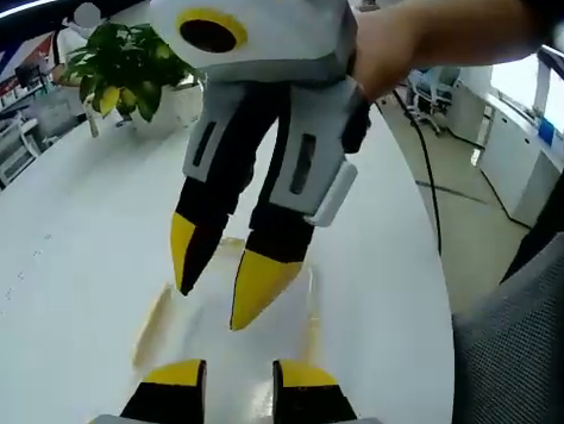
* **point [165, 218] depth (from camera):** 32.3 centimetres
* **point [36, 322] z distance from camera:** 18.0 centimetres
* **nearest to cam (point [188, 133]|point [75, 385]):** point [75, 385]
* **straight-line distance point [30, 191] to point [235, 324]:** 72.7 centimetres
